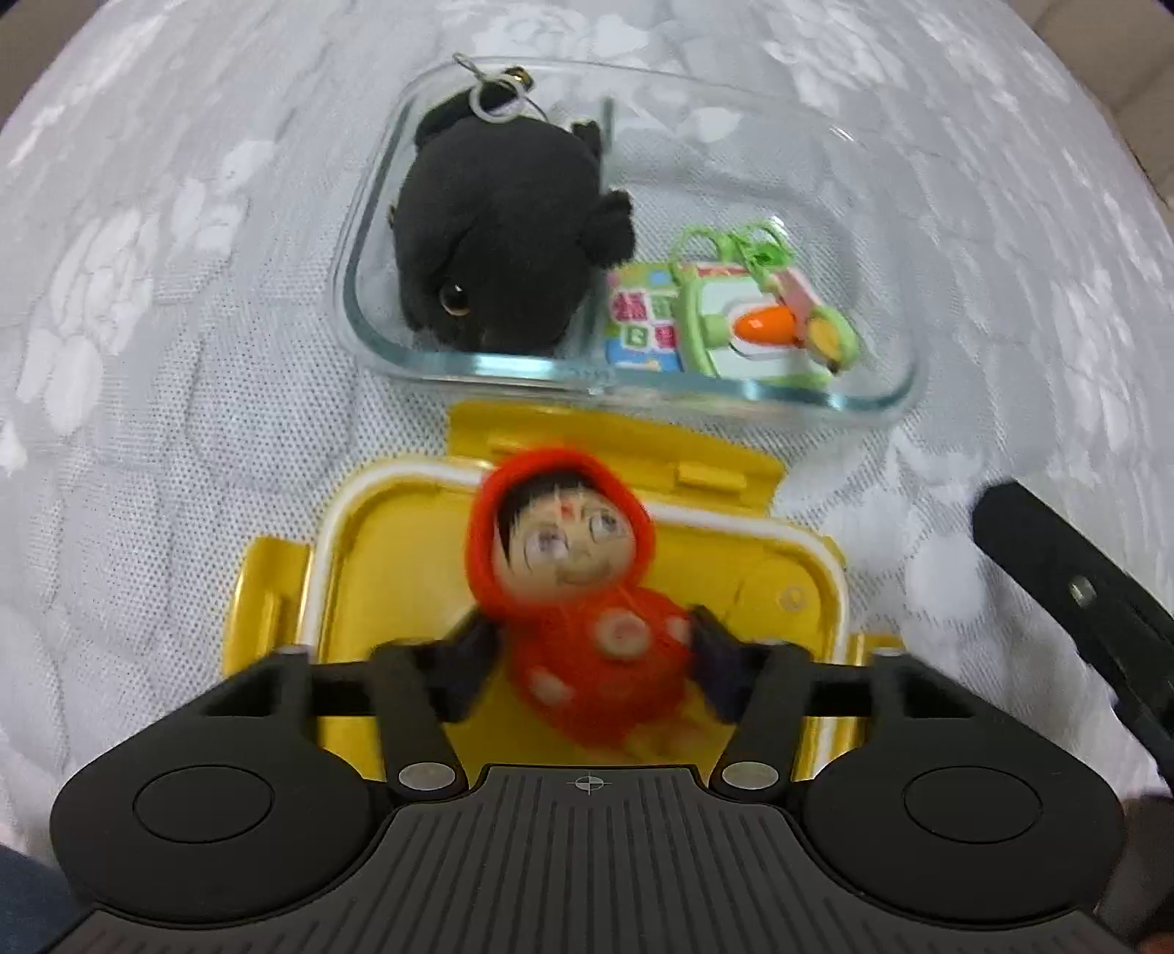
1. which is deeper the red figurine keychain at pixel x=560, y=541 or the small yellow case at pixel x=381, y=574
small yellow case
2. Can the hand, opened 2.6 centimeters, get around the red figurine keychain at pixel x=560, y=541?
No
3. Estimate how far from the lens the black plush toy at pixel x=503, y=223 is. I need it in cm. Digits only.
13.6
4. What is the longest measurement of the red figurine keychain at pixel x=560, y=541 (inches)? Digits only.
2.8
